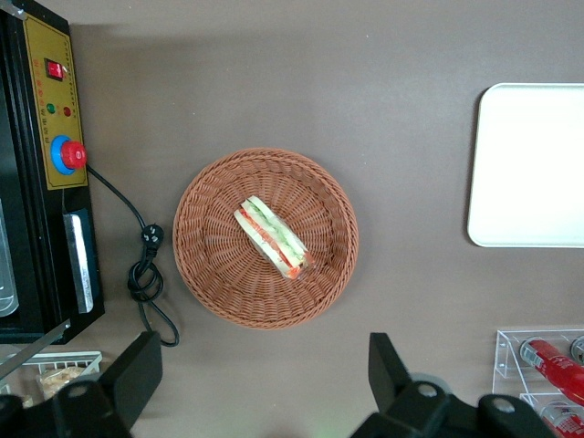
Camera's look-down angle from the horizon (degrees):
80
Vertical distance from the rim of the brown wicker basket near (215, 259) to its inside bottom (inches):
1.8
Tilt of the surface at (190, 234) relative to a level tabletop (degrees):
59
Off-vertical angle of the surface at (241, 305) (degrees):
34
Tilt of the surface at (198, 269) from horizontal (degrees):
59
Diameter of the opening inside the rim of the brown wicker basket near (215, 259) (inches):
10.8
